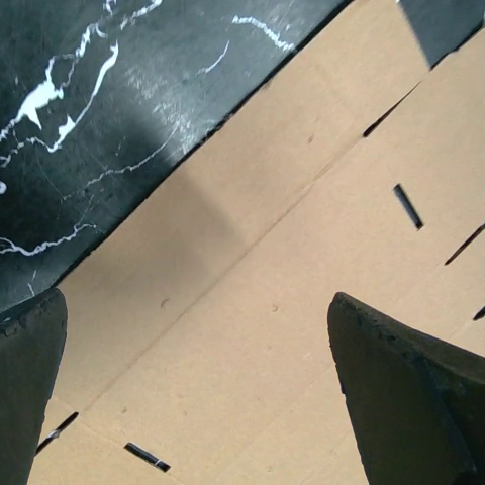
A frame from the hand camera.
Is the cardboard at (274, 226) at a distance of less than 2.8 cm from the tips of the gripper fingers? Yes or no?
No.
